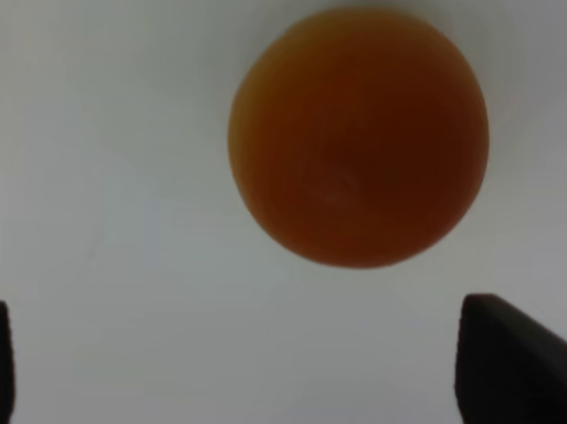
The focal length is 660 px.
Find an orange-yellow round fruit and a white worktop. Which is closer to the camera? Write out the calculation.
Orange-yellow round fruit: at (357, 136), depth ≈ 16.3 cm
White worktop: at (82, 27), depth ≈ 20.4 cm
Depths: 16.3 < 20.4
Closer: orange-yellow round fruit
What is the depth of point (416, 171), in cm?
16.3
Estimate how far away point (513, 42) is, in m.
0.20
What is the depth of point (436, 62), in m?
0.18
